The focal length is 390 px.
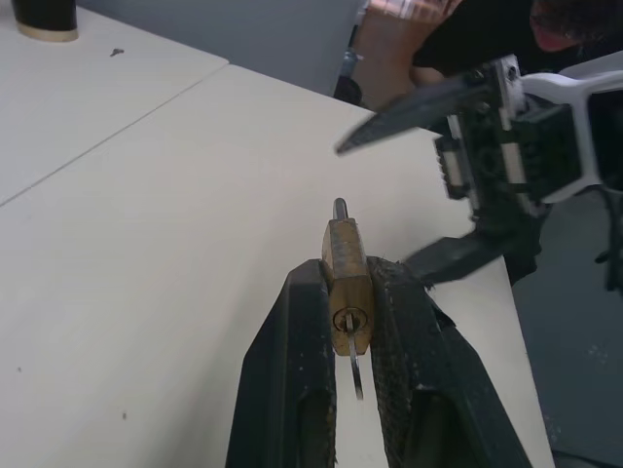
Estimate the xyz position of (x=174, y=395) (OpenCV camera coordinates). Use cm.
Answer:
(-7.0, 8.2, 19.5)

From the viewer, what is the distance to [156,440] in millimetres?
177

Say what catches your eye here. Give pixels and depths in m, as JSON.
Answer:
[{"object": "brass padlock", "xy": [348, 277], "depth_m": 0.086}]

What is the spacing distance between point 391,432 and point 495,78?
0.146 metres

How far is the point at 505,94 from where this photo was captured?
0.511ft

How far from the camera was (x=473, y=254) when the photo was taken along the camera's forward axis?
0.169m

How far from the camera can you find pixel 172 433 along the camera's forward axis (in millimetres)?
182

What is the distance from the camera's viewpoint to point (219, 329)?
9.02 inches

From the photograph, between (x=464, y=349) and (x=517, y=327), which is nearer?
(x=464, y=349)

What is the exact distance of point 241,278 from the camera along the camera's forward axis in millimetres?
262

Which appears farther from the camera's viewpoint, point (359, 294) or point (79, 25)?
point (79, 25)

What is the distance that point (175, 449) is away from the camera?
17.7 centimetres

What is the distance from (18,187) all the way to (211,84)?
0.289 m

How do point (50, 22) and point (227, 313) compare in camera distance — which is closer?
point (227, 313)

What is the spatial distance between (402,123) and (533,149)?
0.180ft

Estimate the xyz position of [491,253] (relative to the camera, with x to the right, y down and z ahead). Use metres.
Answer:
(0.081, 0.008, 0.172)

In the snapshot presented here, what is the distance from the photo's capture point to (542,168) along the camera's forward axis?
160 millimetres

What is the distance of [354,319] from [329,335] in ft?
0.074
